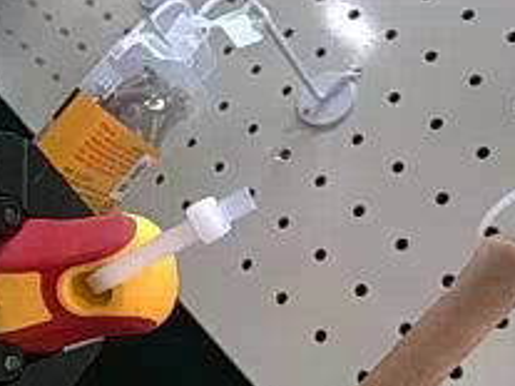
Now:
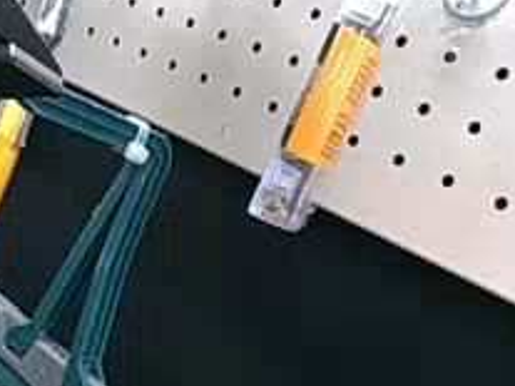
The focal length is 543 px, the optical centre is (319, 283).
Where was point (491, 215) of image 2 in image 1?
[270, 306]
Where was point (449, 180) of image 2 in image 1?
[247, 264]
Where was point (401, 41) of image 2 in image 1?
[253, 129]
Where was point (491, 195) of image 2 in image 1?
[276, 289]
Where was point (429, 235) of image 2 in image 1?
[215, 310]
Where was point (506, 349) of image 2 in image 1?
out of view
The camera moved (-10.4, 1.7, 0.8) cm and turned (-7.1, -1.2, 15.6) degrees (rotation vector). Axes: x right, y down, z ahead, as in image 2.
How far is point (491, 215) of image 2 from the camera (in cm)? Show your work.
Same point in image 1: (270, 306)
Lens distortion: small
With the camera's turn undone = (270, 306) rotated by (7.1, 1.2, -15.6) degrees = (280, 250)
Disparity in x = 280 − 491 = -211 px
Pixels from centre = 280 − 319 = -39 px
Depth = (focal length × move right − pixels from centre × move ahead) ÷ disparity = (543 × (-10.4) − (-39) × 0.8) ÷ (-211) = (-5647.2 − (-31.2)) ÷ (-211) = -5616 ÷ (-211) = 26.6 cm
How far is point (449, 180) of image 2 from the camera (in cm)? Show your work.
Same point in image 1: (247, 264)
Lens distortion: small
With the camera's turn undone = (247, 264) rotated by (7.1, 1.2, -15.6) degrees = (246, 216)
Disparity in x = 246 − 449 = -203 px
Pixels from centre = 246 − 319 = -73 px
Depth = (focal length × move right − pixels from centre × move ahead) ÷ disparity = (543 × (-10.4) − (-73) × 0.8) ÷ (-203) = (-5647.2 − (-58.4)) ÷ (-203) = -5588.8 ÷ (-203) = 27.5 cm
